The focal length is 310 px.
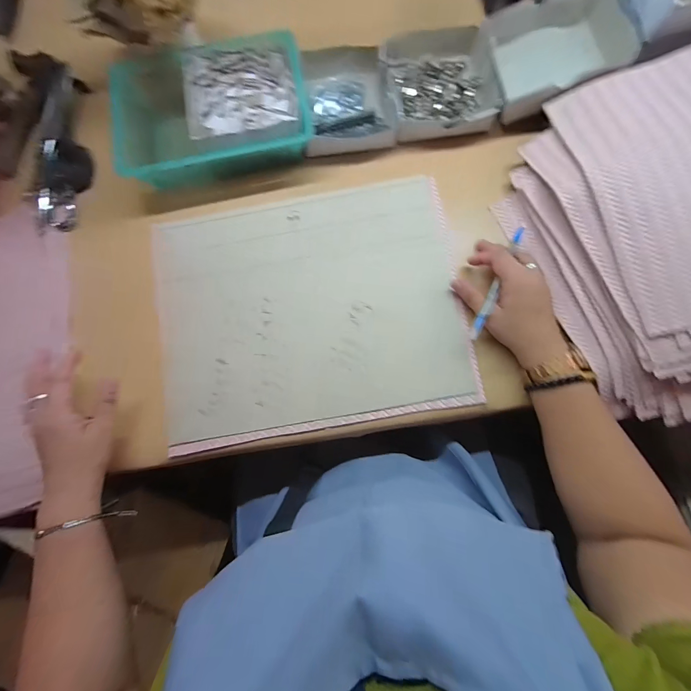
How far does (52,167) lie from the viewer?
0.421 m

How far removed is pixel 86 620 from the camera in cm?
28.8

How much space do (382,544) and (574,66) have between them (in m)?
0.603

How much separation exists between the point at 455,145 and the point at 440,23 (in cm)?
22.6

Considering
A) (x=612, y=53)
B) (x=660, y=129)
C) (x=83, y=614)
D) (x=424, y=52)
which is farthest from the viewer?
(x=424, y=52)

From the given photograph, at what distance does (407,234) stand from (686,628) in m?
0.391

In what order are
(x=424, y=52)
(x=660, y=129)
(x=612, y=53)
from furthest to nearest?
(x=424, y=52) → (x=612, y=53) → (x=660, y=129)

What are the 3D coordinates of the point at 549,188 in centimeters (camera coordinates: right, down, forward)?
(24.7, -19.1, 38.0)

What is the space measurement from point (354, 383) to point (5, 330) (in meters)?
0.574

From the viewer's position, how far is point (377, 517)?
0.239 metres

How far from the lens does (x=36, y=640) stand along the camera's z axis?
271 mm

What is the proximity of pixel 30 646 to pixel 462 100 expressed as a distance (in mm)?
762

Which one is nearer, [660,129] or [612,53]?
[660,129]

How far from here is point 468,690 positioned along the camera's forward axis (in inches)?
5.49

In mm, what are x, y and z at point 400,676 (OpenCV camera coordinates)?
(27, 164, 155)

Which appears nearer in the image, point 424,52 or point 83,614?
point 83,614

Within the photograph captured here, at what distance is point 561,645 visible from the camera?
15.3 centimetres

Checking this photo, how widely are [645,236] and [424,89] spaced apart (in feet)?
1.117

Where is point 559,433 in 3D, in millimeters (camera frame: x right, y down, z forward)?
(226, 93, 330)

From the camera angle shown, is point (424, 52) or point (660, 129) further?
point (424, 52)

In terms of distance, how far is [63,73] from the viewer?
1.420 feet

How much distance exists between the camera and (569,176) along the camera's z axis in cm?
36.6

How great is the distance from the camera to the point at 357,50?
0.455 m
